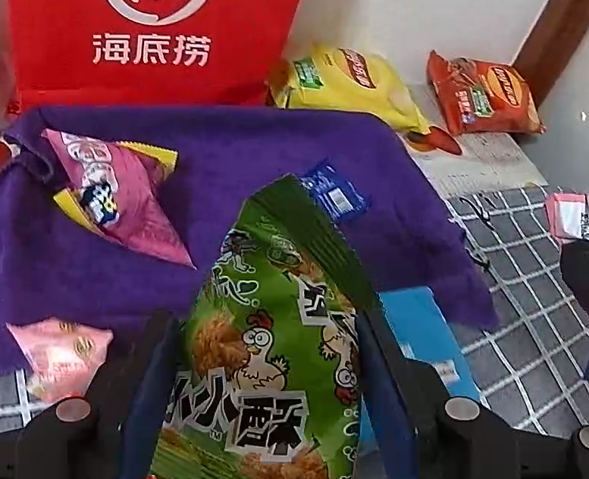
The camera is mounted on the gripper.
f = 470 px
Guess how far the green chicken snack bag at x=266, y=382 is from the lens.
About 3.8 inches
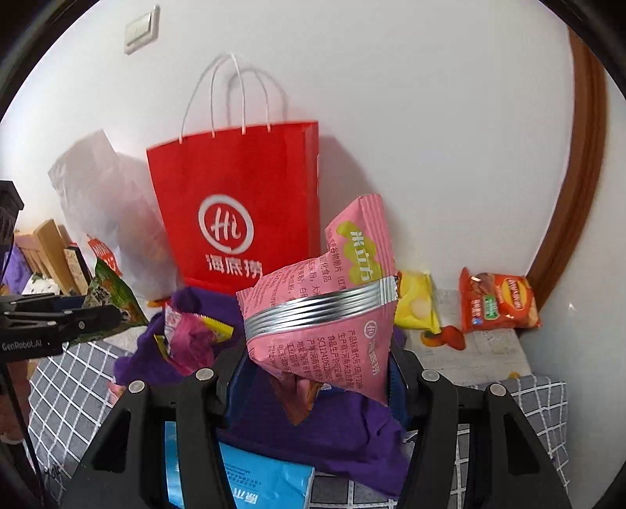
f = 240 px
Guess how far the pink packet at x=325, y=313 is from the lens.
About 3.0 inches
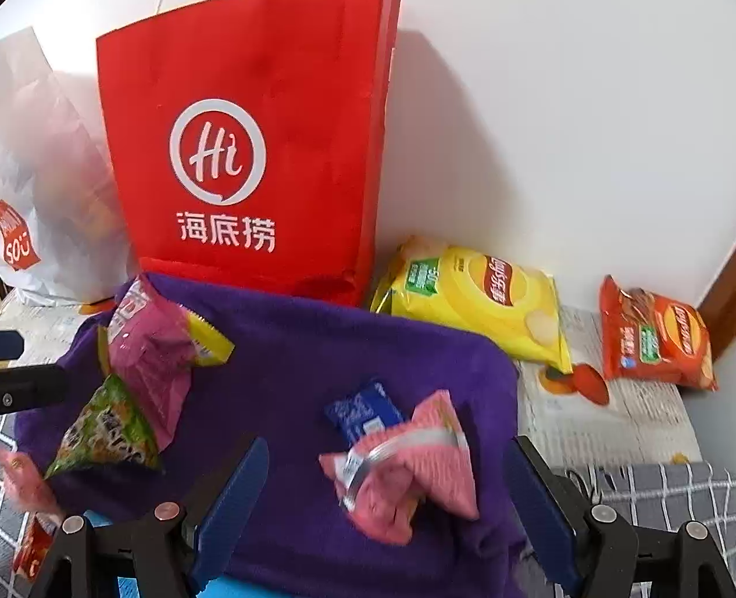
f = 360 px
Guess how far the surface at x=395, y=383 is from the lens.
About 10.2 inches
